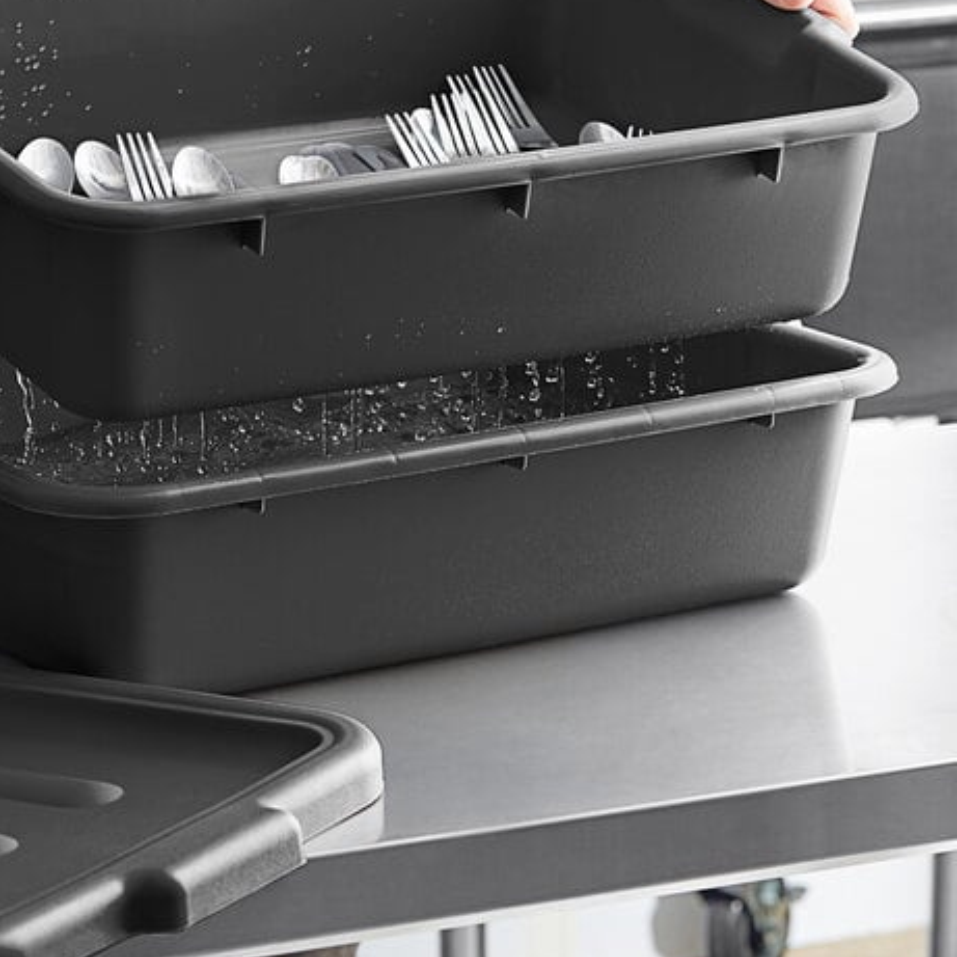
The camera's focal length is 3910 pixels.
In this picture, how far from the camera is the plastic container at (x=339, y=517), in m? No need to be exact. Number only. 1.9
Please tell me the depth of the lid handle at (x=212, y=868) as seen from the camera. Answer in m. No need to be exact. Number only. 1.7
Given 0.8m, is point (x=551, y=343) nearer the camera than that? No
